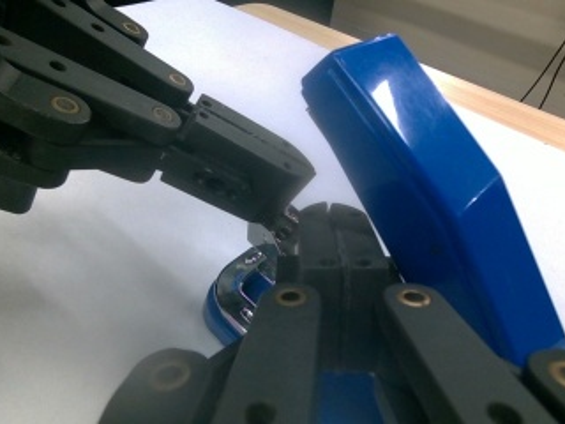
i need the depth for the spot at pixel (101, 287)
Use inches. A rough figure will do.
Answer:
6 inches
Along the viewing direction, how far away is the spot at pixel (163, 281)? Use inches. A rough figure will do.
Answer:
6 inches
How far back from the lens is the spot at pixel (534, 39)? Use inches. A rough figure will do.
Answer:
43 inches
the depth at the spot at pixel (539, 99)? Use inches. A rough figure will do.
Answer:
45 inches
